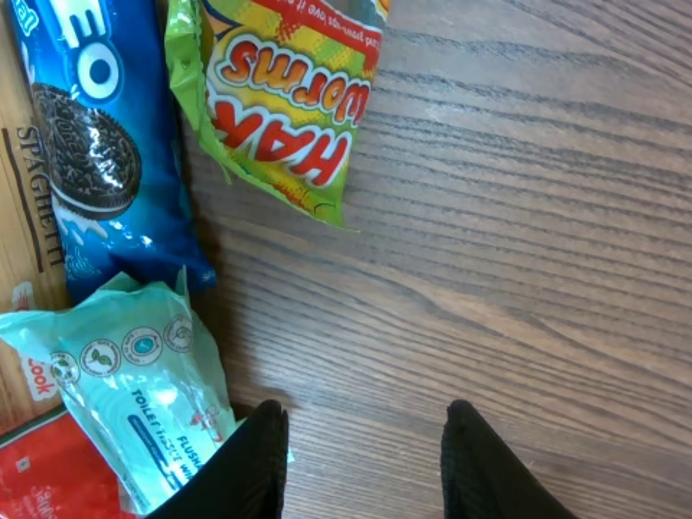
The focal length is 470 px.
Among the teal wipes pack located at (124, 346) and the Oreo pack located at (90, 41), the end effector's fingertips are closer to the teal wipes pack.
